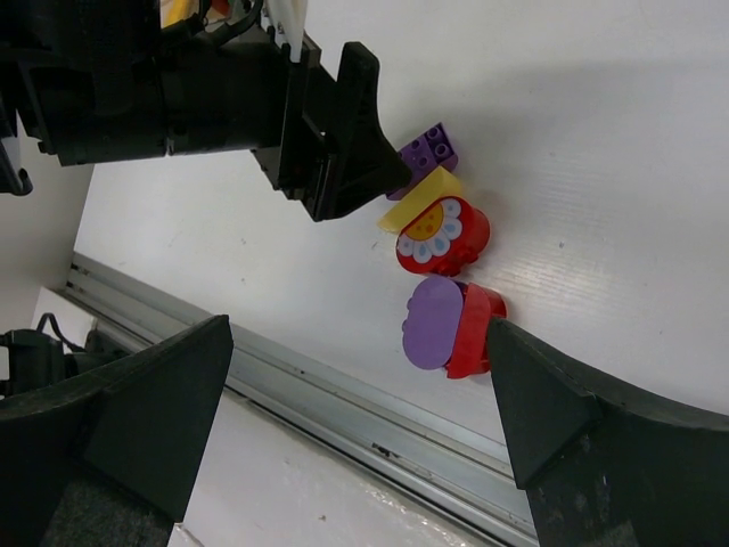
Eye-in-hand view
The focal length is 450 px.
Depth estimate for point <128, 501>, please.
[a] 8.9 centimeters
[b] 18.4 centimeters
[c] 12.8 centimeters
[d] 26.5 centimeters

a

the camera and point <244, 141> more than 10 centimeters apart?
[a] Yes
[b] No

a

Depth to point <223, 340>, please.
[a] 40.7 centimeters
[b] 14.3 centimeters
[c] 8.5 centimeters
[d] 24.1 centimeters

b

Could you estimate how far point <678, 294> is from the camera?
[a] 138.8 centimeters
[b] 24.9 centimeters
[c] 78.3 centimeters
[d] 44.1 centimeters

b

